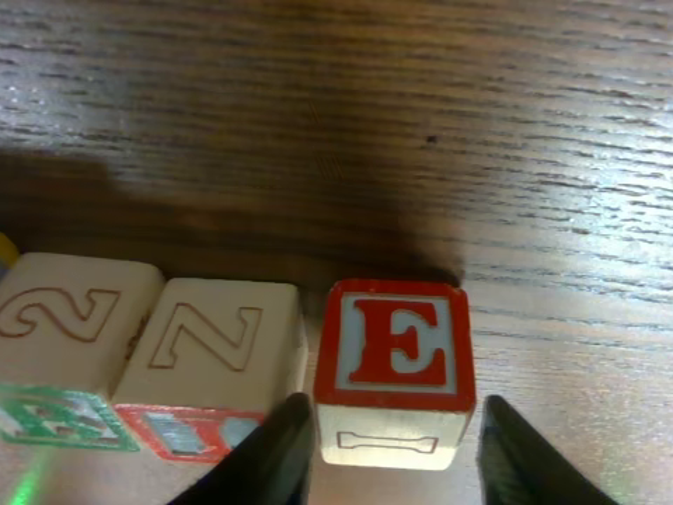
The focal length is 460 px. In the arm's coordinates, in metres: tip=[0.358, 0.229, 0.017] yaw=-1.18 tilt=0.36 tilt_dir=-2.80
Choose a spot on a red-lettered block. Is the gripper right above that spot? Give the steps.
Red-lettered block: at (393, 380)
Going straight down, the gripper lands at: (393, 418)
Offset right in the picture ≈ 0.000 m
Offset up in the picture ≈ 0.015 m
Picture right, in the arm's axes = (cos(yaw), sin(yaw)) = (cos(-1.18), sin(-1.18)) = (0.381, -0.925)
Picture up, in the arm's axes = (-sin(yaw), cos(yaw)) = (0.925, 0.381)
Move = offset right × picture right + offset up × picture up = 0.000 × (0.381, -0.925) + 0.015 × (0.925, 0.381) = (0.014, 0.006) m
Goal = tip + move = (0.358, 0.229) + (0.014, 0.006) = (0.372, 0.235) m
Length of the move = √(0.014² + 0.006²) = 0.015 m
Lined up (within 0.02 m)? 0.015 < 0.02, so yes
